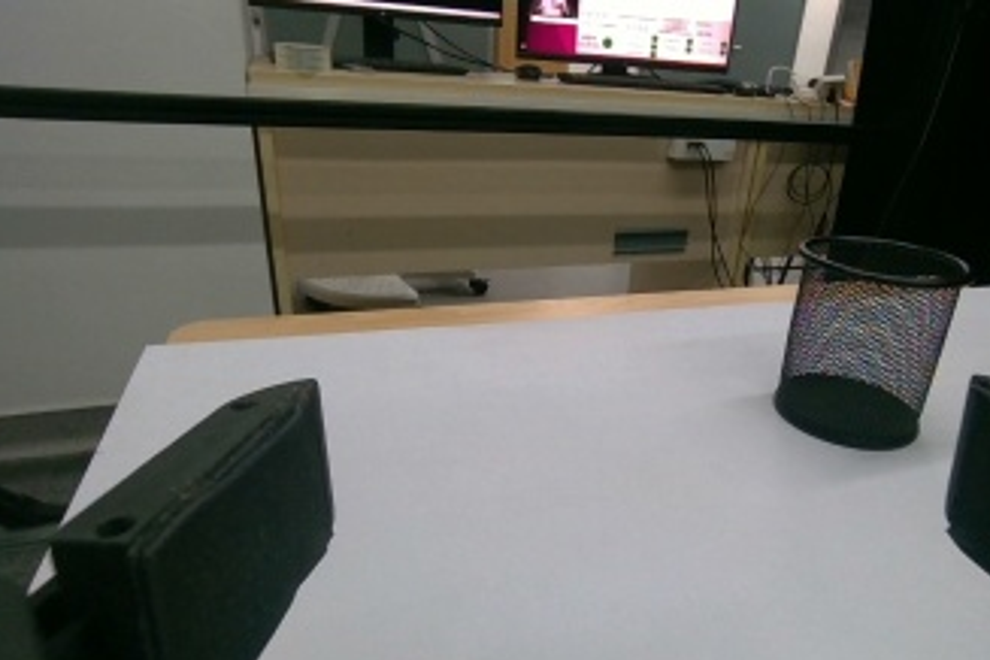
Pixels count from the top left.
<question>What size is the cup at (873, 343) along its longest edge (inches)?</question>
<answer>4.9 in</answer>
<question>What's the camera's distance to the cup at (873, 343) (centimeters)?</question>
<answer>34.3 cm</answer>
